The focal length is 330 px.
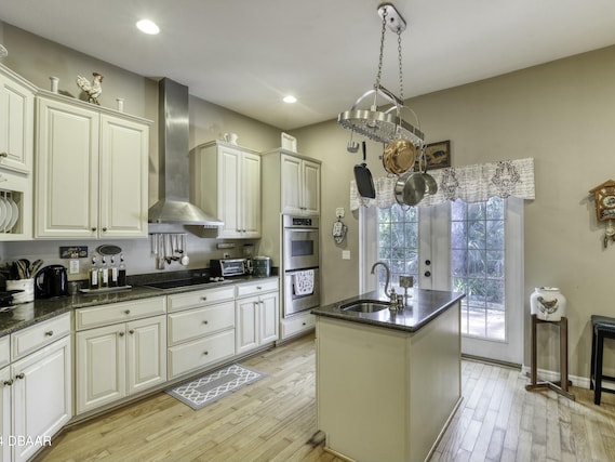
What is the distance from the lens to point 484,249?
349 cm

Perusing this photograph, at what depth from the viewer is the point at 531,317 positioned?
10.0 ft

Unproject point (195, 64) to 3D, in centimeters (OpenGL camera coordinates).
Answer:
(-105, 155, -311)

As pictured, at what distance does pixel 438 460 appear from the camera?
2.04 metres

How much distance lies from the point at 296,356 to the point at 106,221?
2.36 meters

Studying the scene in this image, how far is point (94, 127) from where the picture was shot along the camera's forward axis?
271cm

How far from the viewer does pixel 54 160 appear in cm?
250

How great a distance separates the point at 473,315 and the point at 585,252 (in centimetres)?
118

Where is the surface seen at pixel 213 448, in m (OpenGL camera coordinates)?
(-0.62, -1.42, -2.18)

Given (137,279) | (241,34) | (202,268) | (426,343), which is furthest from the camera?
(202,268)

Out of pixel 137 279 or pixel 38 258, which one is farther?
pixel 137 279

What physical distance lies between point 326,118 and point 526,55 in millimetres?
2335

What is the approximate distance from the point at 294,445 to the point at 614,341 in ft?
9.12

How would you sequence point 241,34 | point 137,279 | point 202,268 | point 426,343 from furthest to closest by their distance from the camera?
1. point 202,268
2. point 137,279
3. point 241,34
4. point 426,343

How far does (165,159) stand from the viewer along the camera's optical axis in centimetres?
339

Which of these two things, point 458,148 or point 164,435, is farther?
point 458,148

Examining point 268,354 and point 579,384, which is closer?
point 579,384

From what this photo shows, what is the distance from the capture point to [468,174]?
3.44 m

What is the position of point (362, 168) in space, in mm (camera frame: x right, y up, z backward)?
(433, 491, -2602)

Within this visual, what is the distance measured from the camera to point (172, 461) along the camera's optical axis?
6.78 feet

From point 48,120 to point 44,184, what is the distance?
471mm

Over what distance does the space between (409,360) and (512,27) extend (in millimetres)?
2609

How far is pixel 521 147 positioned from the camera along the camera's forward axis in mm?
3217
